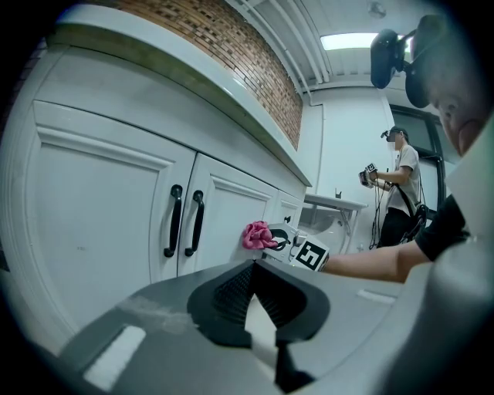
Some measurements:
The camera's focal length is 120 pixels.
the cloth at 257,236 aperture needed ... 8.0 centimeters
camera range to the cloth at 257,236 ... 29.3 centimeters
